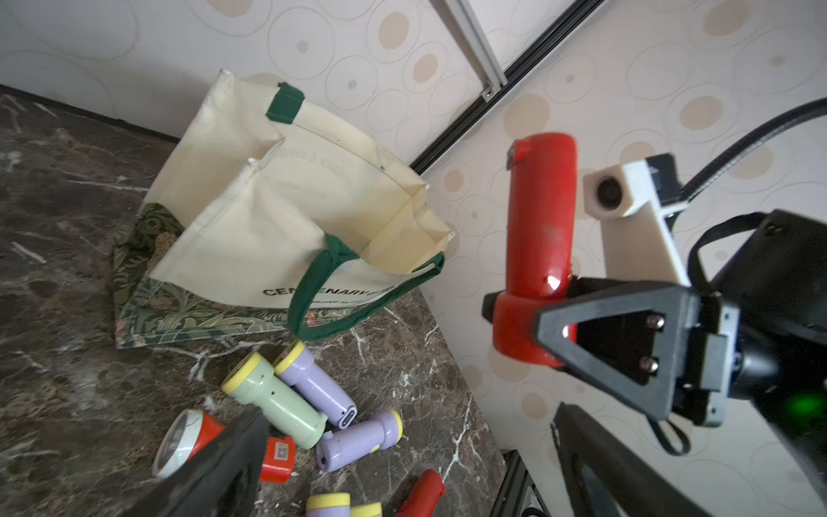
Input: Relative to the lilac flashlight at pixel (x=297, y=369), which way, left or right in the camera view, is the gripper's sideways misalignment?
Output: right
Input: Moving sideways at a steady speed, the cream tote bag at pixel (x=288, y=230) would exit the picture slowest by heading which way, left or right?
Output: right
Input: If someone said the camera shows the lilac flashlight on the gripper's right, would you agree or disagree?
Output: disagree
